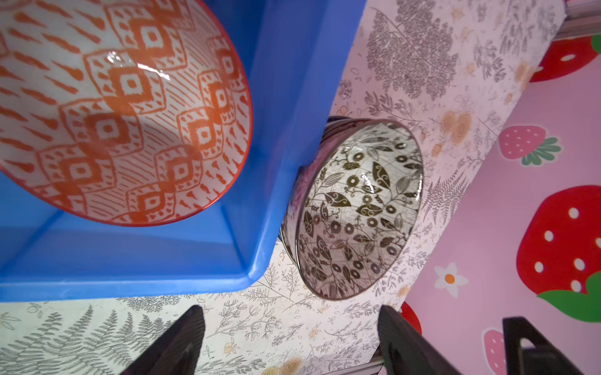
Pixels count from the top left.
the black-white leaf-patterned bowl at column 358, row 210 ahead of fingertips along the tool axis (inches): 4.2
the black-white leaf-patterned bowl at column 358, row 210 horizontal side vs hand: right
